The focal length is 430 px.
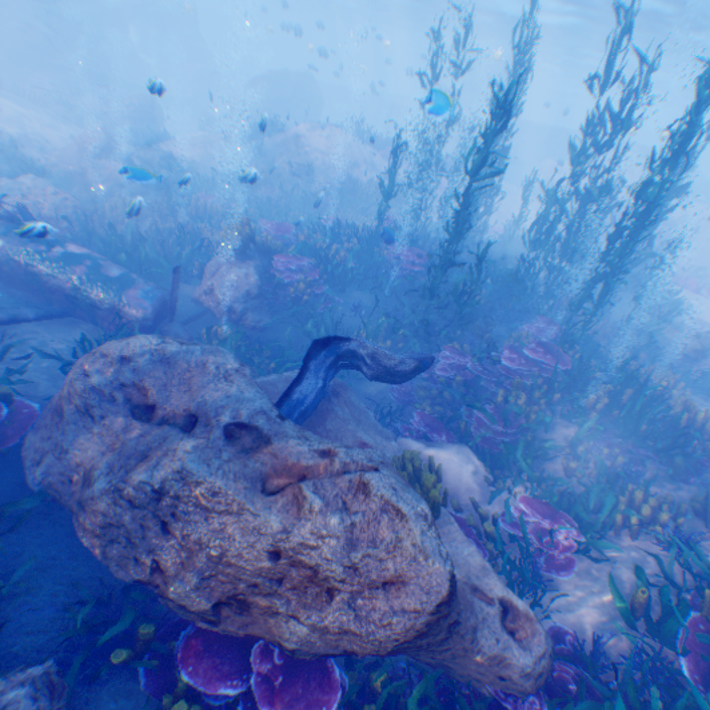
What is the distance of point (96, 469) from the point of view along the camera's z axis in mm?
5031

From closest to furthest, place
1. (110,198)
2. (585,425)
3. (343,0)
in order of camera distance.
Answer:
(585,425)
(110,198)
(343,0)

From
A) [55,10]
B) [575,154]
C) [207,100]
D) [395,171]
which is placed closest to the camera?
[575,154]

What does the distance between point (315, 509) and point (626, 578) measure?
516 centimetres

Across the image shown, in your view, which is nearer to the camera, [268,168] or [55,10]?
[268,168]

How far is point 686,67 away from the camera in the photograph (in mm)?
35502

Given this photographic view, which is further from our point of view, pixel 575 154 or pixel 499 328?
pixel 499 328

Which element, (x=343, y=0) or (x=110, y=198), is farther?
(x=343, y=0)

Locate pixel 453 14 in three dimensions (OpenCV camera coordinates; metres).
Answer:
(8.57, -29.36, 38.35)

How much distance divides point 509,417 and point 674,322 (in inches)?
520

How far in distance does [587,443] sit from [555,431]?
0.78 metres

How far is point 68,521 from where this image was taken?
591cm

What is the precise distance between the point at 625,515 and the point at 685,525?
0.96 m

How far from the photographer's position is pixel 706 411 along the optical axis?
903 cm

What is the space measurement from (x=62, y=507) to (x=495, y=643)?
5924 mm

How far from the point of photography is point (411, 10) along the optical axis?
4101cm

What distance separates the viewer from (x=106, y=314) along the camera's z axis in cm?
929

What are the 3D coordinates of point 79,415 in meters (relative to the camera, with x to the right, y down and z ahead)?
(-3.54, 0.80, 5.57)

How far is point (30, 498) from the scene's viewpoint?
537 centimetres

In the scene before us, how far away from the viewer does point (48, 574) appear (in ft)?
17.2

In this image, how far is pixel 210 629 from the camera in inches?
185

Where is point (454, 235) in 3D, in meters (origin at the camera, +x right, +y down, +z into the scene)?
(2.37, -2.79, 10.20)

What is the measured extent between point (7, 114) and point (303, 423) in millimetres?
21353
